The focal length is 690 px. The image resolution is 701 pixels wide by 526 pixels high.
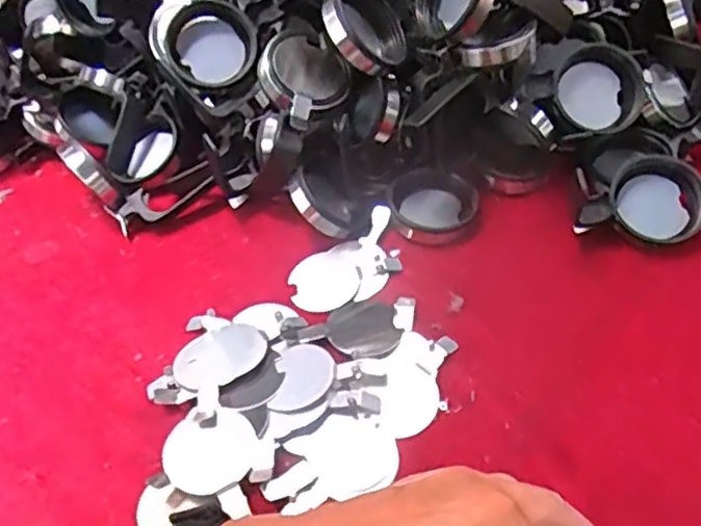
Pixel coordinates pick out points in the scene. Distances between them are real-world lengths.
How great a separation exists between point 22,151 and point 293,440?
1.389 feet

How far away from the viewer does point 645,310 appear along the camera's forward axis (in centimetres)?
49.6

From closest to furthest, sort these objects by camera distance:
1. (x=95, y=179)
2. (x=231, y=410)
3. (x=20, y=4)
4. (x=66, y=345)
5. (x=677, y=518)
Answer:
(x=677, y=518), (x=231, y=410), (x=66, y=345), (x=95, y=179), (x=20, y=4)

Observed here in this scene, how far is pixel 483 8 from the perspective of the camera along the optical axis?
502 millimetres

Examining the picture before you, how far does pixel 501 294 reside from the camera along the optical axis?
1.683ft

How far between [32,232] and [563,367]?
1.479 ft

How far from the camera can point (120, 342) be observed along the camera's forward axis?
51.3cm

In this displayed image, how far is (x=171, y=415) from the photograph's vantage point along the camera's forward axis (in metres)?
0.462

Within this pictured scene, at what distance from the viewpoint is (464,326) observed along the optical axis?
1.632ft

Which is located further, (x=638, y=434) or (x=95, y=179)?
(x=95, y=179)

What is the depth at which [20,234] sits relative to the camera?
602mm

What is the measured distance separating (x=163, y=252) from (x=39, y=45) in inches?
10.02

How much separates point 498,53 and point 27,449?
17.18 inches

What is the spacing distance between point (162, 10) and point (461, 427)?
42.6 cm

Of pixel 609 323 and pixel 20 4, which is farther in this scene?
pixel 20 4

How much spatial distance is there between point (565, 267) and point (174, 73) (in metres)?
0.350

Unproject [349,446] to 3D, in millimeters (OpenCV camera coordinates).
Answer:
(0, 118, 444)

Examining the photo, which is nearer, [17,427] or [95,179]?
[17,427]

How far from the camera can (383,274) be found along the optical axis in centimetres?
53.7

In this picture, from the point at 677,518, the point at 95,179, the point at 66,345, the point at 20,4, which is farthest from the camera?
the point at 20,4

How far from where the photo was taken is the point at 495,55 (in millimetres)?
530

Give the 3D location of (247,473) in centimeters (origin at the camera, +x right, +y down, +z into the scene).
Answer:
(-6.2, 12.6, 41.7)

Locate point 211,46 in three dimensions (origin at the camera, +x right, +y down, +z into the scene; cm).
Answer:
(-11.6, -18.2, 58.1)
